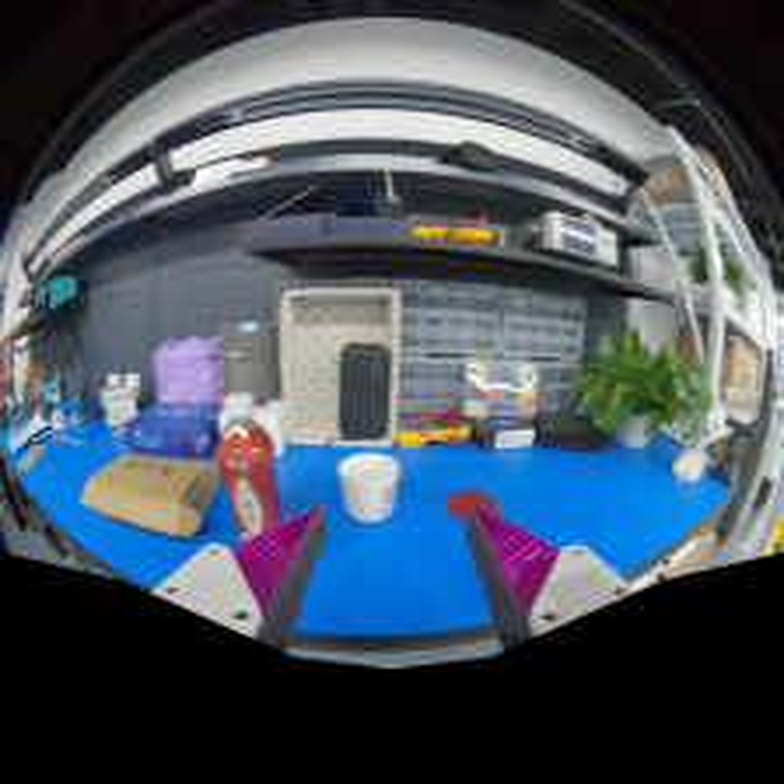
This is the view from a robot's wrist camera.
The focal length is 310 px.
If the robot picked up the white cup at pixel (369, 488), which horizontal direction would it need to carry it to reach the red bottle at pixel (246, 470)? left
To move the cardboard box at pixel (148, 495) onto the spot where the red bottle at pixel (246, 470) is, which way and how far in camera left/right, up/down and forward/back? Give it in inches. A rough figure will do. right: 8, up: 3 and back: 2
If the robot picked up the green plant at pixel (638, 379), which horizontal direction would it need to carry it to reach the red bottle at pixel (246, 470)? left
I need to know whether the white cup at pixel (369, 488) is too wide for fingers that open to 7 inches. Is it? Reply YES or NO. NO.
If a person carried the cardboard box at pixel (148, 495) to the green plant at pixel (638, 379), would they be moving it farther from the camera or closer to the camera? farther
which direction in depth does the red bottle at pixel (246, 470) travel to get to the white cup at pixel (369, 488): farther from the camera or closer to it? farther
